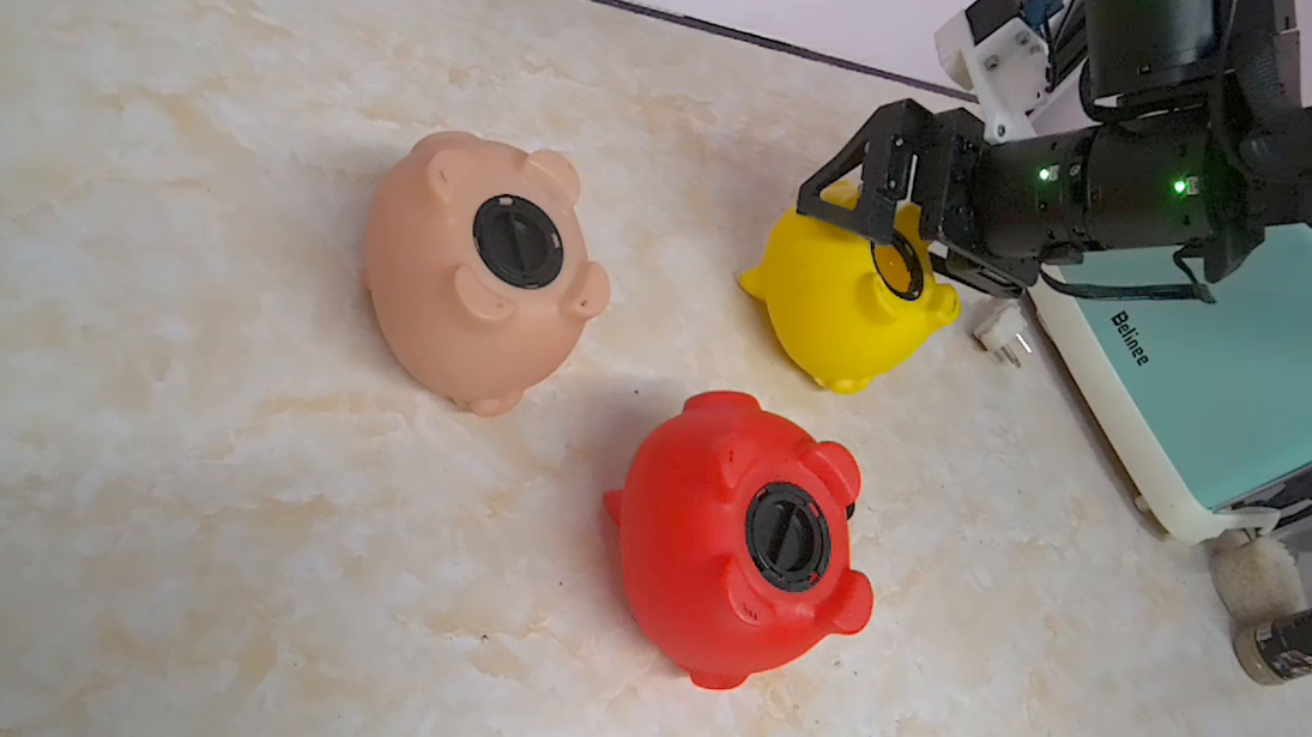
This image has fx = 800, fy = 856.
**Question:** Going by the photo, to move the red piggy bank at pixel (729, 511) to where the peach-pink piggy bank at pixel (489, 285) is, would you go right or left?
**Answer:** left

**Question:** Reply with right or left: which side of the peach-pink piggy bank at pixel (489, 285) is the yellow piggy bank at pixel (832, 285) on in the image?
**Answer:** right

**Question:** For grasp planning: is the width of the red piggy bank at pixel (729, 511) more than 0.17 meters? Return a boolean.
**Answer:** false

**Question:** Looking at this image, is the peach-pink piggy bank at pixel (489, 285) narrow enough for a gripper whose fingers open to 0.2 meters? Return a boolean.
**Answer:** true

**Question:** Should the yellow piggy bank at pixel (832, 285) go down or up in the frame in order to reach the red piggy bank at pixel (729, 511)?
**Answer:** down

